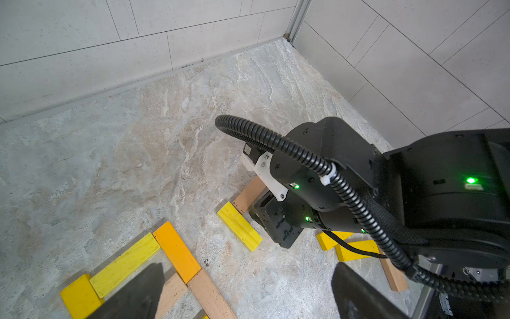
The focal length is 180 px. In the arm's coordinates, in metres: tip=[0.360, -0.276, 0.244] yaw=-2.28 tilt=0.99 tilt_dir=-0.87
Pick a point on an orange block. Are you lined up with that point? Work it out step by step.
Orange block: pixel (185, 263)
Spot straight below the gripper: (214, 270)
Offset right in the picture ≈ -0.047 m
Offset up in the picture ≈ 0.009 m
Picture right, in the arm's axes = (cos(yaw), sin(yaw)) = (cos(-2.28), sin(-2.28)) = (-0.651, -0.759)
Picture up, in the arm's axes = (-sin(yaw), cos(yaw)) = (0.759, -0.651)
Move = offset right * picture right + offset up * picture up = -0.047 * (-0.651, -0.759) + 0.009 * (0.759, -0.651) = (0.037, 0.030) m
New position = tip + move = (0.360, -0.276) + (0.037, 0.030) = (0.397, -0.246) m
Length of the move = sqrt(0.037^2 + 0.030^2) = 0.048 m
Lined up (within 0.02 m)? 0.048 >= 0.02, so no
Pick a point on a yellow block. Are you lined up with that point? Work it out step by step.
Yellow block: pixel (114, 274)
Spot straight below the gripper: (214, 270)
Offset right in the picture ≈ -0.139 m
Offset up in the picture ≈ -0.005 m
Picture right, in the arm's axes = (cos(yaw), sin(yaw)) = (cos(-2.28), sin(-2.28)) = (-0.651, -0.759)
Picture up, in the arm's axes = (-sin(yaw), cos(yaw)) = (0.759, -0.651)
Move = offset right * picture right + offset up * picture up = -0.139 * (-0.651, -0.759) + (-0.005) * (0.759, -0.651) = (0.087, 0.109) m
New position = tip + move = (0.360, -0.276) + (0.087, 0.109) = (0.447, -0.167) m
Length of the move = sqrt(0.087^2 + 0.109^2) = 0.139 m
Lined up (within 0.02 m)? 0.139 >= 0.02, so no
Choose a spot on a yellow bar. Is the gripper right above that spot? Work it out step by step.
Yellow bar: pixel (239, 226)
Spot straight below the gripper: (214, 270)
Offset right in the picture ≈ 0.038 m
Offset up in the picture ≈ 0.063 m
Picture right, in the arm's axes = (cos(yaw), sin(yaw)) = (cos(-2.28), sin(-2.28)) = (-0.651, -0.759)
Picture up, in the arm's axes = (-sin(yaw), cos(yaw)) = (0.759, -0.651)
Move = offset right * picture right + offset up * picture up = 0.038 * (-0.651, -0.759) + 0.063 * (0.759, -0.651) = (0.023, -0.070) m
New position = tip + move = (0.360, -0.276) + (0.023, -0.070) = (0.383, -0.346) m
Length of the move = sqrt(0.023^2 + (-0.070)^2) = 0.074 m
Lined up (within 0.02 m)? 0.074 >= 0.02, so no
